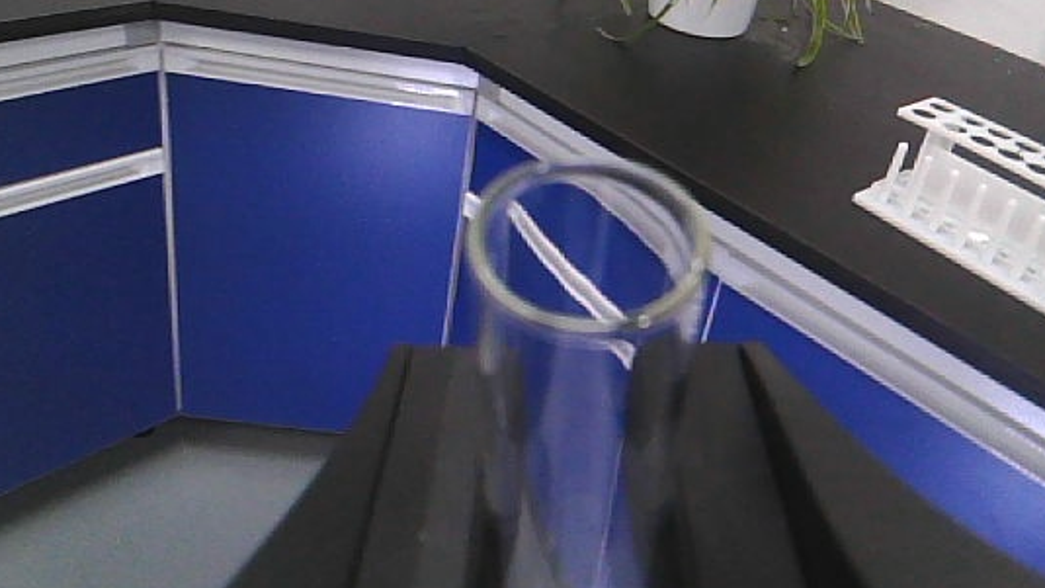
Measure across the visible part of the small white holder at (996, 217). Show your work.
True size ≈ 13.3 cm
Endpoints: (969, 269), (1036, 143)
Size in pixels = √((1036 − 969)² + (269 − 143)²) = 143 px
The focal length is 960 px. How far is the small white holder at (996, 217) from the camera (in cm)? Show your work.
Depth = focal length × true size ÷ size in pixels = 960 × 13.3 ÷ 143 = 89.3 cm
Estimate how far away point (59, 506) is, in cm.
137.3
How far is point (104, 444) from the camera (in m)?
1.380
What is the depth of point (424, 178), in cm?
126.1
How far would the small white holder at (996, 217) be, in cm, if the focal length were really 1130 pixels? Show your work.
Depth = focal length × true size ÷ size in pixels = 1130 × 13.3 ÷ 143 = 105.1 cm
